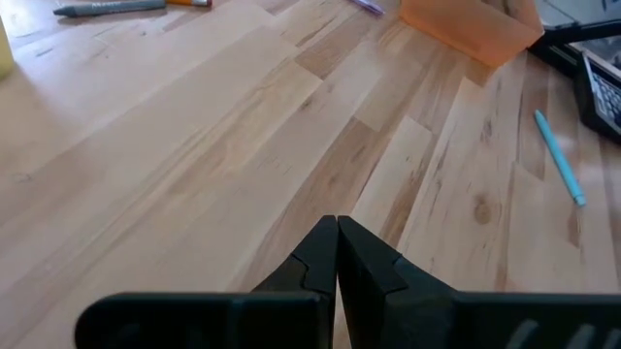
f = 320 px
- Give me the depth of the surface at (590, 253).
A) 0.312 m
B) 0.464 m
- A
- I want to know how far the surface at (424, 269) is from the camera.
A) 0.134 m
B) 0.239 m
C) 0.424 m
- B
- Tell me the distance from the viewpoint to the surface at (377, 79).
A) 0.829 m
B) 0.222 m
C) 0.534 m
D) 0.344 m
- D
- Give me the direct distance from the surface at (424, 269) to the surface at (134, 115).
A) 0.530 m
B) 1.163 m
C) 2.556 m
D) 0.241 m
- D
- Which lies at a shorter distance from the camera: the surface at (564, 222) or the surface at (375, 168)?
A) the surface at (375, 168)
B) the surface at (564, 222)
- A
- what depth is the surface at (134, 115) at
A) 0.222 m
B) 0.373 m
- A
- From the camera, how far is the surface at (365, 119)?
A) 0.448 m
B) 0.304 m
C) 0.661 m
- B
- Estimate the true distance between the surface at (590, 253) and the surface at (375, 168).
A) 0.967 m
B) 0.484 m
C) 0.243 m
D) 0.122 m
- C
